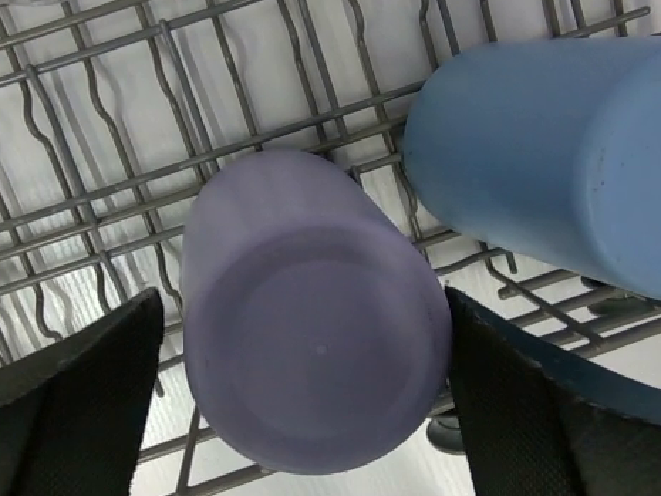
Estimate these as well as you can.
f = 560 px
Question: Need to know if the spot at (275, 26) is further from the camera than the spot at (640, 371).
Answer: No.

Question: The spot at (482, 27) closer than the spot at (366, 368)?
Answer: No.

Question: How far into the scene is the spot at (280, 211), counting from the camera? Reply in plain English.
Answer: 4.9 in from the camera.

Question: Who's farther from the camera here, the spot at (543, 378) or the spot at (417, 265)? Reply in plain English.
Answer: The spot at (417, 265) is more distant.

